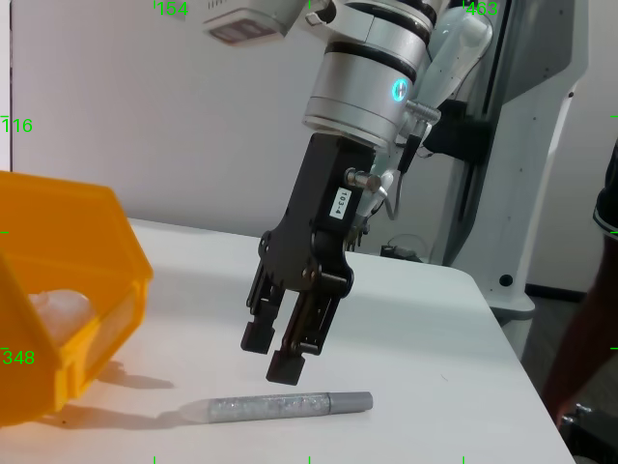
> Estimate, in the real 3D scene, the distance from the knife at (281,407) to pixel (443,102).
Approx. 168.6 centimetres
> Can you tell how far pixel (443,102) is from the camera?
Approx. 191.3 centimetres
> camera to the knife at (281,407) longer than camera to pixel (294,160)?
No
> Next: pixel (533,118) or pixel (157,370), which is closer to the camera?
Pixel (157,370)
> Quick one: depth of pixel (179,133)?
Approx. 75.7 centimetres
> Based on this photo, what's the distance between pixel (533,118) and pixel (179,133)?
Approx. 136.8 centimetres
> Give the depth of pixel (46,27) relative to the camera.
Approx. 72.4 centimetres
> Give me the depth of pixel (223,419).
Approx. 37.5 centimetres
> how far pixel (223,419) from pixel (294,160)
Approx. 44.7 centimetres
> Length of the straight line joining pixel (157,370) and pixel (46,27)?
Approx. 50.5 centimetres
